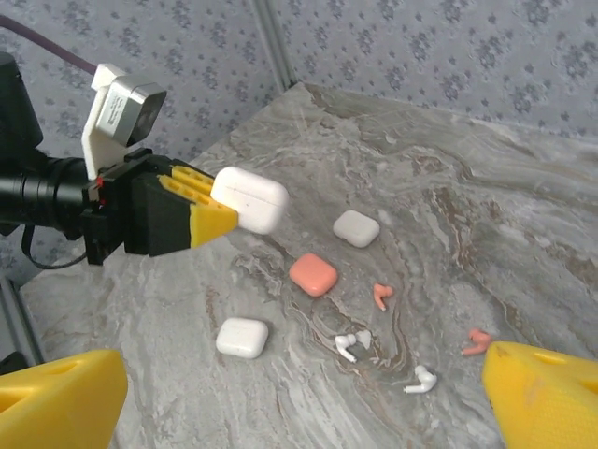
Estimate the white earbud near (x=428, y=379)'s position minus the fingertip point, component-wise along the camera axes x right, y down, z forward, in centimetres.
11.9, 10.9, 24.6
